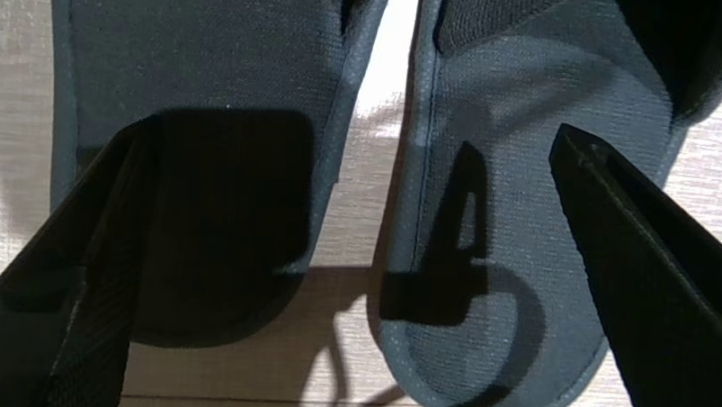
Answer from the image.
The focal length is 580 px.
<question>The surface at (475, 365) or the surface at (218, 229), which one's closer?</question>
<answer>The surface at (218, 229) is in front.</answer>
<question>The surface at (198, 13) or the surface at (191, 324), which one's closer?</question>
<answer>The surface at (198, 13) is in front.</answer>
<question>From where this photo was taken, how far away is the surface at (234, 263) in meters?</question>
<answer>0.180 m or so.</answer>
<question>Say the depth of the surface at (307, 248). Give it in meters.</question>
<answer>The depth is 0.182 m.</answer>
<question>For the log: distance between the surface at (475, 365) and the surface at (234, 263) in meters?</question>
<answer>Close to 0.088 m.</answer>
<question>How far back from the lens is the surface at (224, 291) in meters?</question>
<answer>Roughly 0.183 m from the viewpoint.</answer>
